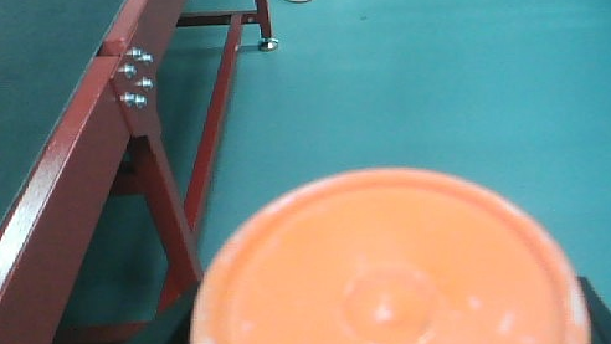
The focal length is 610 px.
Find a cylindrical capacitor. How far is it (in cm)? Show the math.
Position in the image: (390, 314)
Opposite edges: (193, 319), (588, 319)
Apparent span = 588 - 193 = 395 px
Actual span ≈ 5.5 cm
Distance from the camera = focal length · actual span / apparent span = 610 · 5.5 / 395 = 8.5 cm
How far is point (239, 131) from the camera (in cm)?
186.2
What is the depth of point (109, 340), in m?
1.159
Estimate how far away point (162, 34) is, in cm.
95.2
